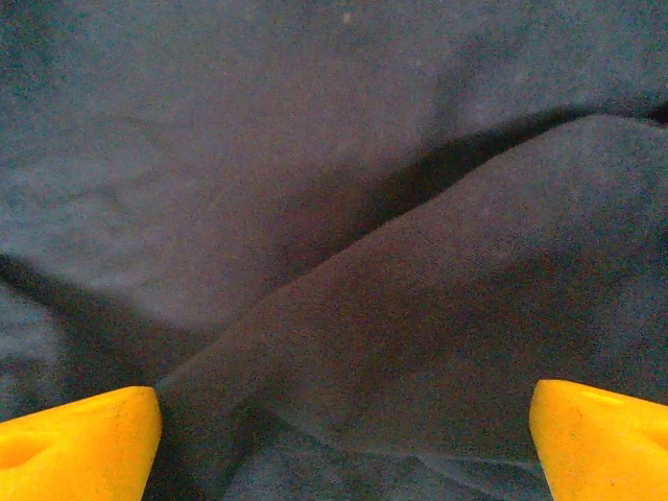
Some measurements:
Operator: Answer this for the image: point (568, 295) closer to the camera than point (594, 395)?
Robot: No
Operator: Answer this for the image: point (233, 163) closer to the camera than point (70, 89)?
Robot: Yes
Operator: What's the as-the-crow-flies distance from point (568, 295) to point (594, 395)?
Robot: Around 4.4 cm
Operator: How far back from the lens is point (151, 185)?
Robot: Around 19.2 cm
